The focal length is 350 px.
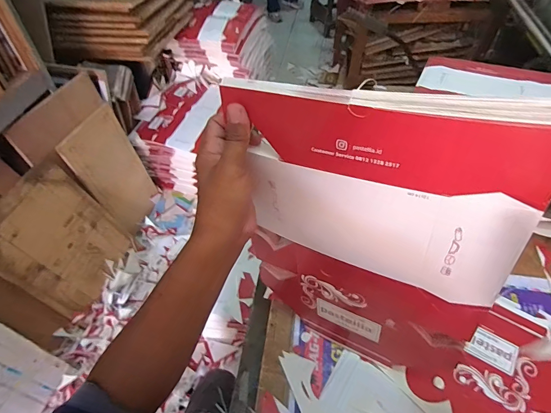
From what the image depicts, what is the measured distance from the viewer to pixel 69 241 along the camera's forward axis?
129.2cm

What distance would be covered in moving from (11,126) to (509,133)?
4.493 feet

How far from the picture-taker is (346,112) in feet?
0.890

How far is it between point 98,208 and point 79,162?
0.193 m

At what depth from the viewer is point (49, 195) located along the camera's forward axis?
1.228 metres

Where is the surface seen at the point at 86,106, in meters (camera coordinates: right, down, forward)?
(-0.739, -0.390, 1.350)

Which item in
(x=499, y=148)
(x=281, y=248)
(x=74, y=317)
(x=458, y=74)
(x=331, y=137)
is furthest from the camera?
(x=74, y=317)

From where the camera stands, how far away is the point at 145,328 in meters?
0.357

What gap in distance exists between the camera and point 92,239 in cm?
136.5

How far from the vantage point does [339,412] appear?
46.9 centimetres

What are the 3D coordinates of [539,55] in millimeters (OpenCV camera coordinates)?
(916, -525, 1242)

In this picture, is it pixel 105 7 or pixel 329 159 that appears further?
pixel 105 7

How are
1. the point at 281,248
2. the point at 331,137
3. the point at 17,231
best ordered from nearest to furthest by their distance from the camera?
1. the point at 331,137
2. the point at 281,248
3. the point at 17,231

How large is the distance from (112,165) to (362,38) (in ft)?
4.739

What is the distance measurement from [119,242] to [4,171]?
1.578 feet

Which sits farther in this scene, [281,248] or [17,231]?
[17,231]

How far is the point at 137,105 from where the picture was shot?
1.787 m

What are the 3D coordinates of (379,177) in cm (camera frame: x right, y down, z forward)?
(8.6, -2.4, 29.3)

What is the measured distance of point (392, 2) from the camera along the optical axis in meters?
1.729

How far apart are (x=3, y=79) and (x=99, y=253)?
0.675 m

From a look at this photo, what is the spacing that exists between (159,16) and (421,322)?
5.525ft

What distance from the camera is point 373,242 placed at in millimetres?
377
